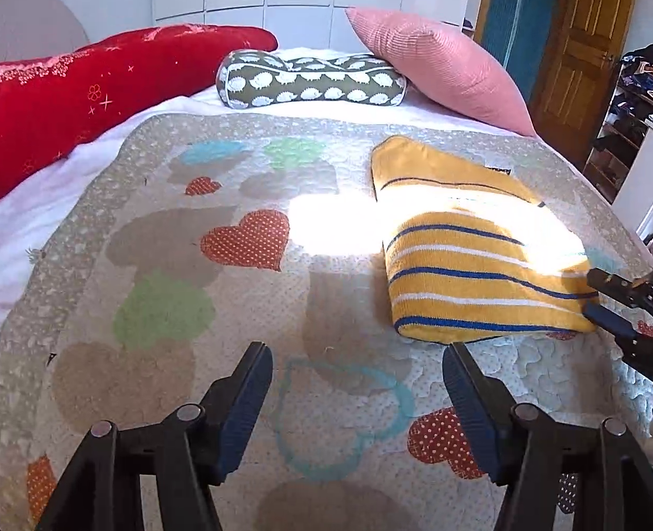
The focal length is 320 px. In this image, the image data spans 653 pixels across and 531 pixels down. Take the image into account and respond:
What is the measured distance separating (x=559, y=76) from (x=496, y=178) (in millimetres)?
2945

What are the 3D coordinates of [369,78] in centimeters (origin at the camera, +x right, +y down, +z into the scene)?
(8.3, -39.9, 60.2)

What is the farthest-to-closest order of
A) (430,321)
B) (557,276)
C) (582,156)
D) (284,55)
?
(582,156) → (284,55) → (557,276) → (430,321)

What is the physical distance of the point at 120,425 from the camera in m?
0.167

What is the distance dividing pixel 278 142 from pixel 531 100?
325.1 centimetres

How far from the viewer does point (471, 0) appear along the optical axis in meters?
1.750

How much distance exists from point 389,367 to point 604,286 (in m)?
0.187

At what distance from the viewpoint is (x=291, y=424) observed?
0.187 meters

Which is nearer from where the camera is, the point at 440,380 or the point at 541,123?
the point at 440,380

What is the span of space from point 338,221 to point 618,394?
0.337 m

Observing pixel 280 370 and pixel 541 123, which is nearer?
pixel 280 370

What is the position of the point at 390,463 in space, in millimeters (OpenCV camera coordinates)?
(36, 121, 167)

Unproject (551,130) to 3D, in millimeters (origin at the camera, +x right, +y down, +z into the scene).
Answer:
(2012, -1236, 2216)

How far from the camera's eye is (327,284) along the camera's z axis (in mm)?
278

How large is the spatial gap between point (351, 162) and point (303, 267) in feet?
0.699

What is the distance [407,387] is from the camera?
8.17 inches

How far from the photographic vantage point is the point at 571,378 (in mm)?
205

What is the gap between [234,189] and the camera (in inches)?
14.90

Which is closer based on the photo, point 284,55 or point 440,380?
point 440,380

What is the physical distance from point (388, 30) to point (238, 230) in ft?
1.852

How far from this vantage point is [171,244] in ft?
1.000

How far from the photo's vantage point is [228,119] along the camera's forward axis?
1.659ft

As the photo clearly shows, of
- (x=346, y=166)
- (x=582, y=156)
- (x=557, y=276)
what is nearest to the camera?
(x=557, y=276)
